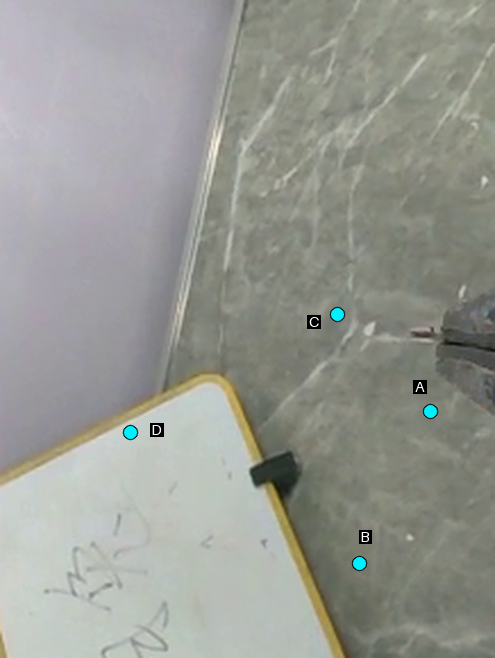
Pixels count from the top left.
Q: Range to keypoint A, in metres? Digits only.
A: 0.535
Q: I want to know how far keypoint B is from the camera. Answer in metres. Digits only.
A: 0.571
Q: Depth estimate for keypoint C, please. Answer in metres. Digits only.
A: 0.599
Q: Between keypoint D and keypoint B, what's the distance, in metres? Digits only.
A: 0.190
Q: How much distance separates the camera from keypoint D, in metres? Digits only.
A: 0.649
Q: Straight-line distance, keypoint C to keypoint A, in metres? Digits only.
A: 0.101
